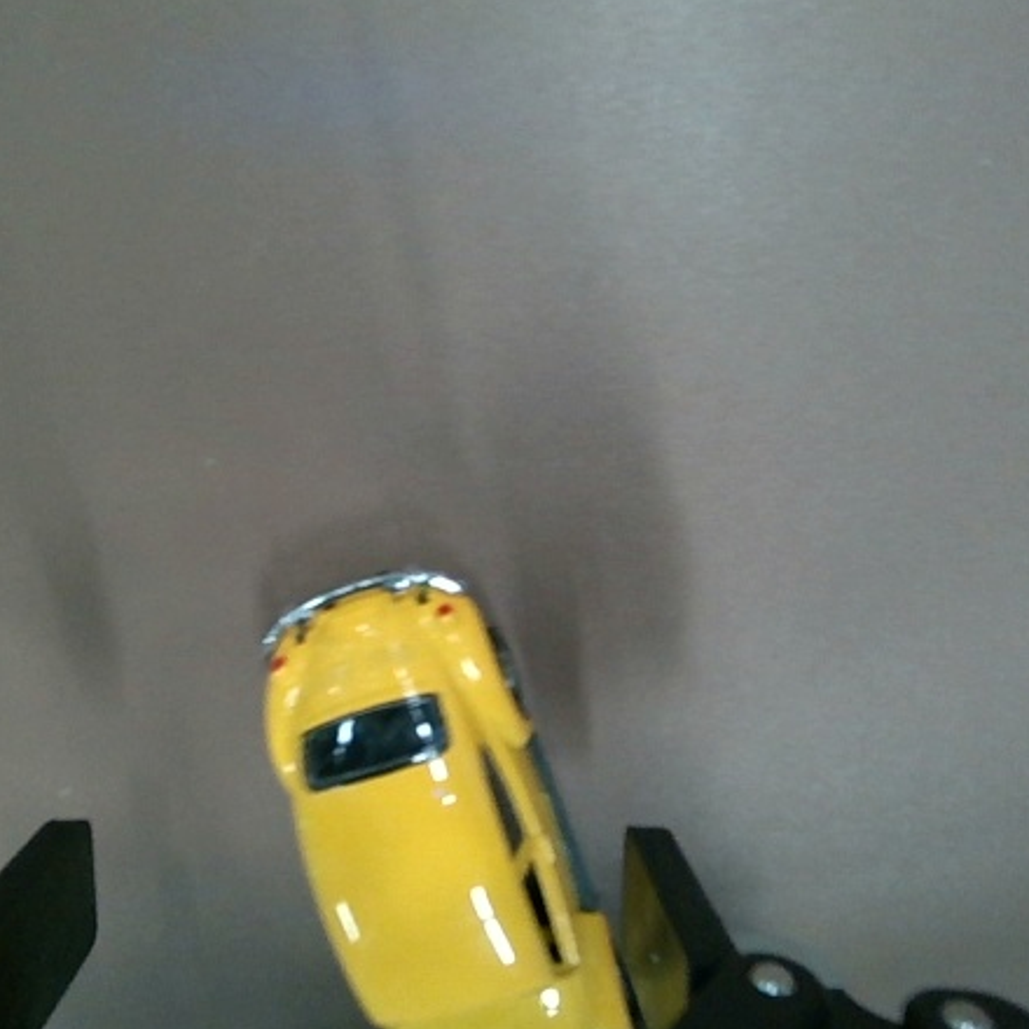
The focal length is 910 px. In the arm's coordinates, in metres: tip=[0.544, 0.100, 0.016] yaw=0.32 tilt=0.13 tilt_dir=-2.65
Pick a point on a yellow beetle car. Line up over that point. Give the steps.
Yellow beetle car: at (475, 952)
Where the gripper would land: (366, 848)
Error right in the picture: about 0.021 m
Error up in the picture: about -0.009 m
Picture right, in the arm's axes = (cos(yaw), sin(yaw)) = (cos(0.32), sin(0.32)) = (0.949, 0.315)
Picture up, in the arm's axes = (-sin(yaw), cos(yaw)) = (-0.315, 0.949)
Move = error right * picture right + error up * picture up = 0.021 * (0.949, 0.315) + (-0.009) * (-0.315, 0.949) = (0.023, -0.002) m
New position = tip + move = (0.544, 0.100) + (0.023, -0.002) = (0.567, 0.098) m
Length of the move = sqrt(0.023^2 + (-0.002)^2) = 0.023 m
Lined up before moving (within 0.02 m)? 0.023 >= 0.02, so no
